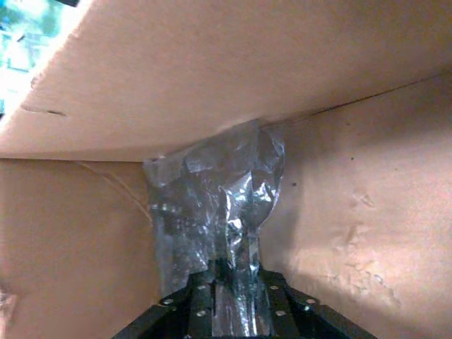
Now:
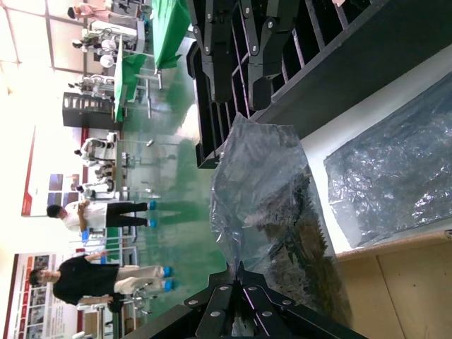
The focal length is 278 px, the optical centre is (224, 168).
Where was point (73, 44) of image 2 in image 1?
out of view
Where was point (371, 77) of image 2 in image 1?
out of view
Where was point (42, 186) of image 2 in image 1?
out of view
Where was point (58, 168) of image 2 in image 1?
out of view
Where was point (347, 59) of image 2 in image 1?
out of view
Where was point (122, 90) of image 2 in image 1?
out of view
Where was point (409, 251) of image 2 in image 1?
[299, 124]
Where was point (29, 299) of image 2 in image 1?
out of view
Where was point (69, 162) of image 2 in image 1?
out of view
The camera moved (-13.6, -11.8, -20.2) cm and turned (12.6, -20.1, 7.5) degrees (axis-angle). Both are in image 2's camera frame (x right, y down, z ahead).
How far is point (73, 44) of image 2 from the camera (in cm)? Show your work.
In image 1: out of view, so can't triangulate
Estimated depth ≈ 588.0 cm
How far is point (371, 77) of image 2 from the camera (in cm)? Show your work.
In image 1: out of view, so can't triangulate
Estimated depth ≈ 39.3 cm
